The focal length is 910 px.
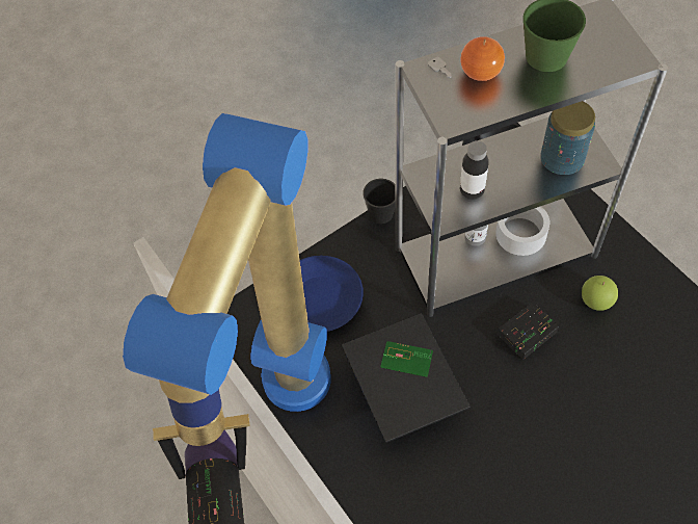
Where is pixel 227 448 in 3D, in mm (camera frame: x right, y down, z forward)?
(-174, 268, 1295)

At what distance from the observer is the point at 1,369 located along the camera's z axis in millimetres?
2593

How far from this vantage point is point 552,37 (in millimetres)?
1372

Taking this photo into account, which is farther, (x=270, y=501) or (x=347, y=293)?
(x=270, y=501)

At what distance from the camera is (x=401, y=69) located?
1374mm

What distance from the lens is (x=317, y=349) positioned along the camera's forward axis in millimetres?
1545

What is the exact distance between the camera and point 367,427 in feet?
5.389

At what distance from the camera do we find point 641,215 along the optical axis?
9.078 ft

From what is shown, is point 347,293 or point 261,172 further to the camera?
point 347,293

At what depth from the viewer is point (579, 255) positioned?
178.9 cm

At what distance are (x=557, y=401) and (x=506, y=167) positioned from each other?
43.5 cm

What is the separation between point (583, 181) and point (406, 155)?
1.391 m

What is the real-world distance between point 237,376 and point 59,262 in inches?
62.85

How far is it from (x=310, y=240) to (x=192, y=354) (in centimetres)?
174.9

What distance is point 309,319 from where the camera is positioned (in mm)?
1753

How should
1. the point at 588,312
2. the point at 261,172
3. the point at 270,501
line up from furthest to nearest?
1. the point at 270,501
2. the point at 588,312
3. the point at 261,172

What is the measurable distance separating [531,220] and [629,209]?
106.9 centimetres

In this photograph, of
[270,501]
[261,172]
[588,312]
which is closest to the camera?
[261,172]

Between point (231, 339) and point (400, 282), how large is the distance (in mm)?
741

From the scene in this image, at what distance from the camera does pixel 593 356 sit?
5.565 ft

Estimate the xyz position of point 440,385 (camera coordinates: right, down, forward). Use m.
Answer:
(0.163, 0.219, 1.612)

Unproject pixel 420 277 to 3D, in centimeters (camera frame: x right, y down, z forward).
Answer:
(13.9, 3.0, 177.9)
